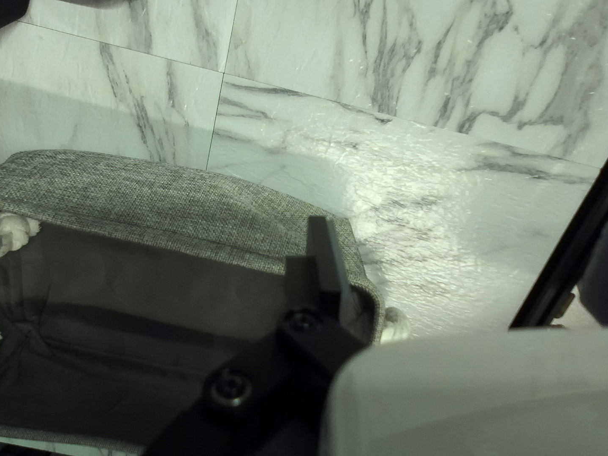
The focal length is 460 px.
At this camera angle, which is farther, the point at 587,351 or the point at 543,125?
the point at 543,125

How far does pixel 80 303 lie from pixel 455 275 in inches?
13.80

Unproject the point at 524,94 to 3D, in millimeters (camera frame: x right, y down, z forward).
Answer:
(163, -99, 354)

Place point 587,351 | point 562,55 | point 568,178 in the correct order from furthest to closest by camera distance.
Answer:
point 568,178, point 562,55, point 587,351

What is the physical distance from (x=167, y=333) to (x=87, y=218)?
19.2cm

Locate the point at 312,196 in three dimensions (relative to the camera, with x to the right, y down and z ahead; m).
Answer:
(0.006, -0.026, 0.384)

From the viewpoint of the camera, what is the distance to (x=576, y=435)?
6.3 centimetres

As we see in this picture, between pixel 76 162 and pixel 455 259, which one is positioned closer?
pixel 76 162

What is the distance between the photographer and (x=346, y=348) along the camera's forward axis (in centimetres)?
9.2

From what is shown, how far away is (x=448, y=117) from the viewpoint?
0.359 meters

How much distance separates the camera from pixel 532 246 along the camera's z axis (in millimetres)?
407

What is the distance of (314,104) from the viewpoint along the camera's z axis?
35.3 centimetres

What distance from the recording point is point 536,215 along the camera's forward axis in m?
0.394

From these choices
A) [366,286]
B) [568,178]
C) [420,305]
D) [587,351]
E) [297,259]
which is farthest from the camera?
[420,305]

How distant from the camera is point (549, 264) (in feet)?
1.358

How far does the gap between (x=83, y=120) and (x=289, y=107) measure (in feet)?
0.538

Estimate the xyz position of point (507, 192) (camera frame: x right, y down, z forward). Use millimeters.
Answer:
(165, -29, 386)

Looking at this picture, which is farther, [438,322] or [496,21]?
[438,322]

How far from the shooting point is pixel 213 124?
356 millimetres

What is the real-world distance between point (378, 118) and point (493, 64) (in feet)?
0.288

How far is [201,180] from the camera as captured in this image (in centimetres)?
33.8

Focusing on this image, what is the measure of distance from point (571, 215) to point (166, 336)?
0.373 metres

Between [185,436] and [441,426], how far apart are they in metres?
0.047
